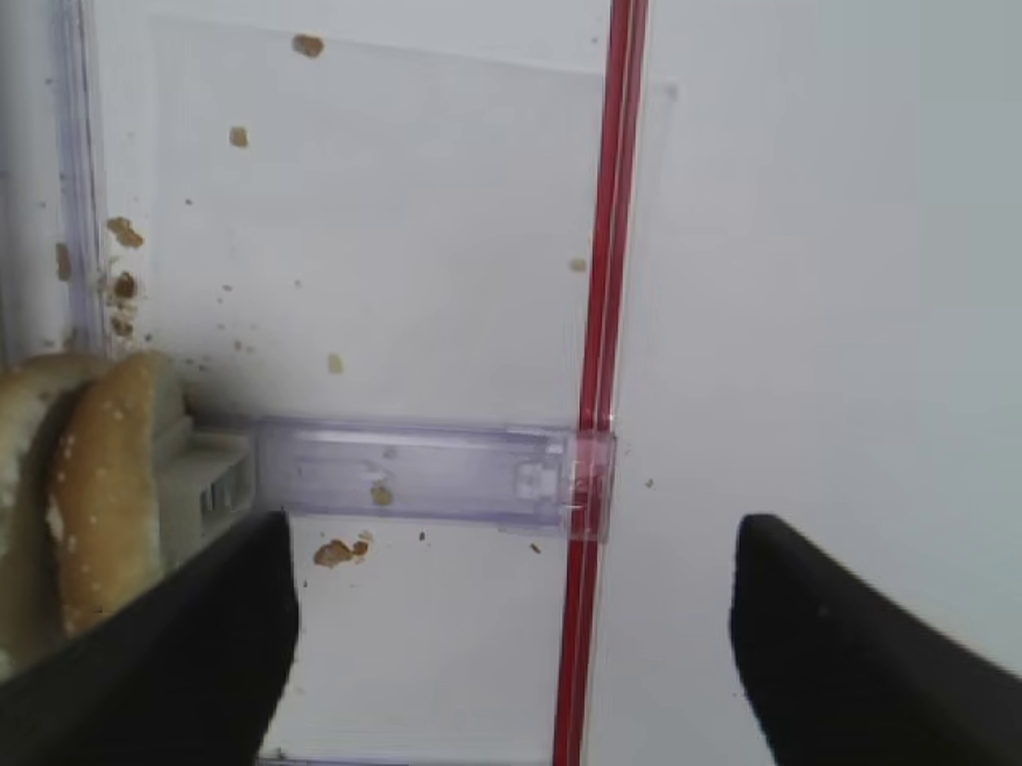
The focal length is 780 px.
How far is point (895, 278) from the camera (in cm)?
24.6
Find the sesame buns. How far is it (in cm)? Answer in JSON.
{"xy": [80, 479], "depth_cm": 18.1}
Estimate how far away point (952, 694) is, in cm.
7.2
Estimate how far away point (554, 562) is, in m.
0.270
